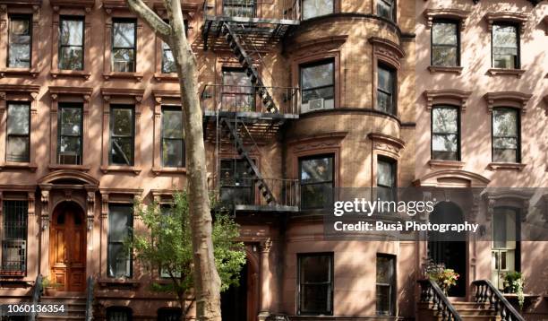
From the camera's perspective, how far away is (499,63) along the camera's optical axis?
28109mm

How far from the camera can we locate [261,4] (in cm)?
2686

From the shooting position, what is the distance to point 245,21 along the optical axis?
83.9 feet

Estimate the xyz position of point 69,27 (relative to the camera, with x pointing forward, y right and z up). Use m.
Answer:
(26.78, -6.30, 4.09)

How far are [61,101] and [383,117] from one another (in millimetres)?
9743

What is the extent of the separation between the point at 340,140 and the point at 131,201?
6.55 metres

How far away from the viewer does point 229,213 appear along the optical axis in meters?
25.9

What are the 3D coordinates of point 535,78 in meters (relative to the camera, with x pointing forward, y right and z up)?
(28.12, 8.47, 2.65)

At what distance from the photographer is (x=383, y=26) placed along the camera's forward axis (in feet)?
85.8

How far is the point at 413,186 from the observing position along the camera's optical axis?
87.4ft

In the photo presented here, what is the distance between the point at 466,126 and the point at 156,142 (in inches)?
383

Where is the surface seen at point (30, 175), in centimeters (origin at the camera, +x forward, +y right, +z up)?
(2602, -727, -44)

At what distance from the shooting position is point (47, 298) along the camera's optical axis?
2527cm

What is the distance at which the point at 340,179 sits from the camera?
25328 millimetres

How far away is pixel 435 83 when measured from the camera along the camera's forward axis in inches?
1080

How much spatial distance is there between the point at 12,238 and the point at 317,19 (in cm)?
1120

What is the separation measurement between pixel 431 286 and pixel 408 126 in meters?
5.04

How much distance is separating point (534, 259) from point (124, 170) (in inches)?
516
